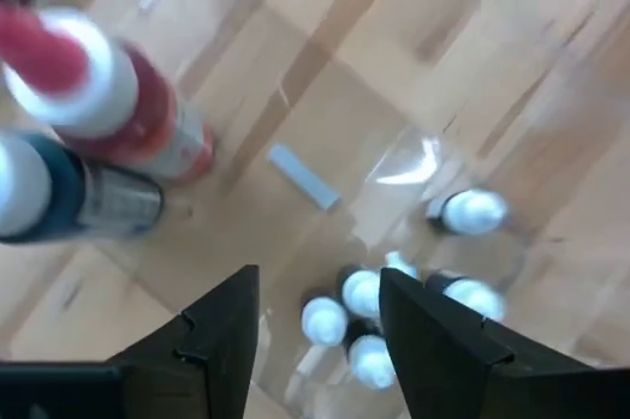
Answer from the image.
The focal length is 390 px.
Turn this photo upside down. Is the small white-capped bottle at (471, 292) then to the right or left of the gripper? left
From the wrist camera's view, which side of the small white-capped bottle at (471, 292) faces toward the gripper: right or left? left
If someone said the camera shows the tiny white-capped bottle at (469, 214) on the gripper's left, would you agree or disagree? disagree
